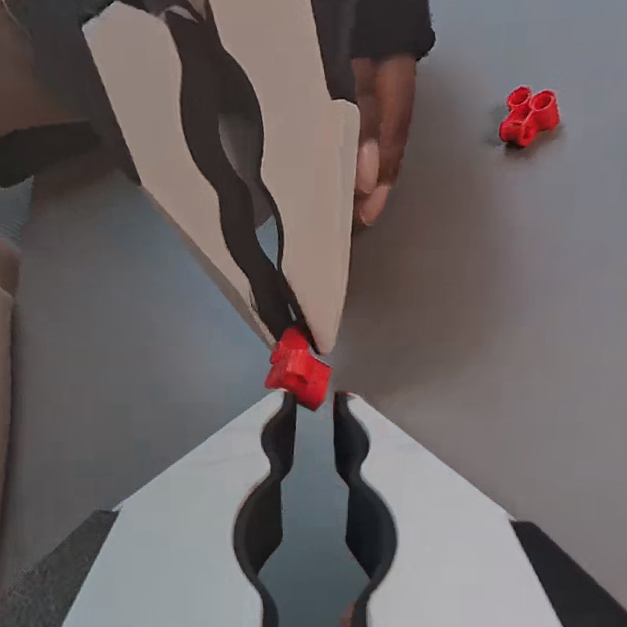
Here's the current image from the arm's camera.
Operator: Could you work out the distance between the point at x=352, y=541 and the point at x=623, y=461, in m?
Robot: 0.075 m
Operator: Compute the norm of the vector from the point at x=334, y=583 to the point at x=412, y=570. Measure in m.
Robot: 0.090 m
Operator: Determine whether the point at x=623, y=461 or the point at x=412, y=570 is closer to the camera.
Robot: the point at x=412, y=570
Operator: Which one is farther, camera-wise: the point at x=334, y=583 or the point at x=352, y=541?
Robot: the point at x=334, y=583
